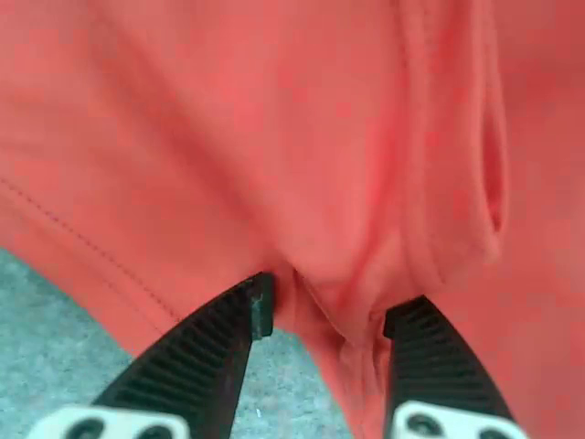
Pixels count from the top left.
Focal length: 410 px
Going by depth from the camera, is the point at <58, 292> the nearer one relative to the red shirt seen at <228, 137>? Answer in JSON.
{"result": false}
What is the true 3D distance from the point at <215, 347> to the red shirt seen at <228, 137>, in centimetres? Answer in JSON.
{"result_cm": 5.0}
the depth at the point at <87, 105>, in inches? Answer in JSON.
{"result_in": 4.0}
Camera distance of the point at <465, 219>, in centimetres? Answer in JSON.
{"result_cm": 10.3}
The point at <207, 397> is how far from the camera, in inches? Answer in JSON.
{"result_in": 3.3}
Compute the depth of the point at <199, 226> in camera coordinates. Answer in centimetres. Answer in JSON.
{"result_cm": 11.3}
